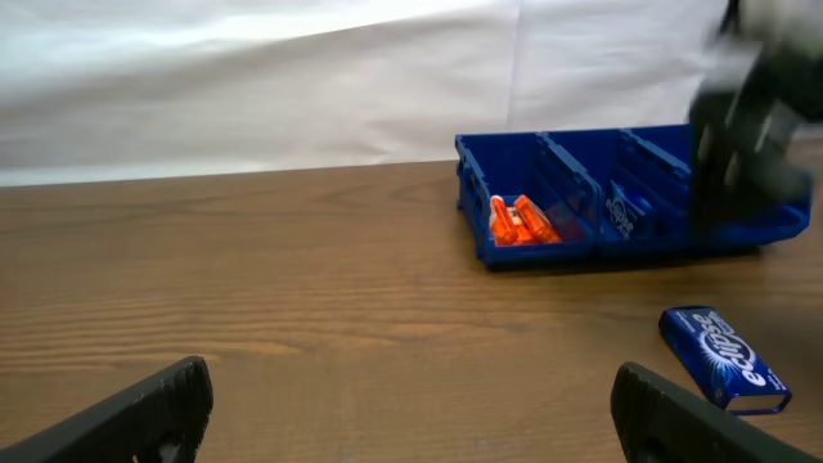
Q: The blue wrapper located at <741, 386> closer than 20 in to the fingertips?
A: yes
